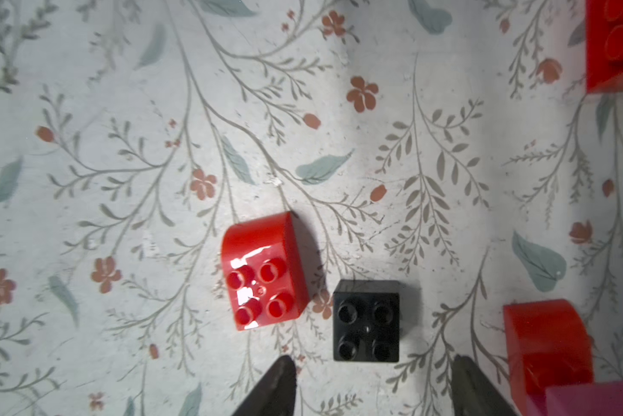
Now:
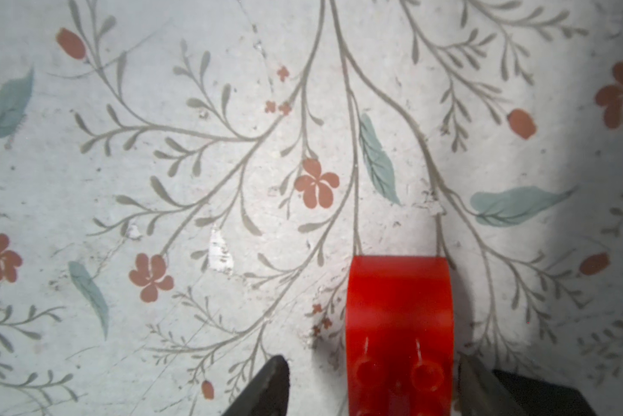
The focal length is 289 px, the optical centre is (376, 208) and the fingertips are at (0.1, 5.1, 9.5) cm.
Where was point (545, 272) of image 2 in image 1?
[351, 206]
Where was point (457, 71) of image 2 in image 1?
[269, 100]
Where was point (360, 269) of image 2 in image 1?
[234, 228]
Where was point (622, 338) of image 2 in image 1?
[410, 237]
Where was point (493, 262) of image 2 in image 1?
[319, 207]
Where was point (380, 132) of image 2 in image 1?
[234, 143]
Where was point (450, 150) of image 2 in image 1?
[276, 145]
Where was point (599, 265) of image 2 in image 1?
[381, 193]
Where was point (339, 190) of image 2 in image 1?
[217, 184]
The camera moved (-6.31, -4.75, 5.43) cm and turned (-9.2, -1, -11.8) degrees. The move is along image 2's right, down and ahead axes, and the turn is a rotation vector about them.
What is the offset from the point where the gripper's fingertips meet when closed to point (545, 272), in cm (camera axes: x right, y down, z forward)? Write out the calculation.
In image 1: (351, 206)
Lens distortion: small
Corrected for the turn = (351, 206) rotated by (9.2, 1, 11.8) degrees = (361, 155)
Shift in x = 361 - 545 = -184 px
Pixels from centre = 361 - 376 = -15 px
Depth = (focal length * move right - pixels from centre * move ahead) / shift = (289 * (-6.31) - (-15) * 5.43) / (-184) = (-1823.59 - (-81.45)) / (-184) = -1742.14 / (-184) = 9.5 cm
Right of the camera = (x - centre x) * depth / focal length = (545 - 376) * 9.5 / 289 = 5.6 cm
Down from the camera = (y - centre y) * depth / focal length = (272 - 208) * 9.5 / 289 = 2.1 cm
Offset = (right, down, depth) - fingertips = (5.6, 2.1, 9.5) - (0.1, 5.1, 9.5) = (5.5, -3.0, 0.0) cm
Between the fingers? no
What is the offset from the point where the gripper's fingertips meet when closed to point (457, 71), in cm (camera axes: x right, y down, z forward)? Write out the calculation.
In image 1: (269, 100)
Lens distortion: small
Corrected for the turn = (269, 100) rotated by (9.2, 1, 11.8) degrees = (297, 23)
Shift in x = 297 - 457 = -160 px
Pixels from centre = 297 - 376 = -79 px
Depth = (focal length * move right - pixels from centre * move ahead) / shift = (289 * (-6.31) - (-79) * 5.43) / (-160) = (-1823.59 - (-428.97)) / (-160) = -1394.62 / (-160) = 8.7 cm
Right of the camera ≈ 2.4 cm
Down from the camera ≈ -3.9 cm
Offset = (right, down, depth) - fingertips = (2.4, -3.9, 8.7) - (0.1, 5.1, 9.5) = (2.3, -9.0, -0.8) cm
Between the fingers? no
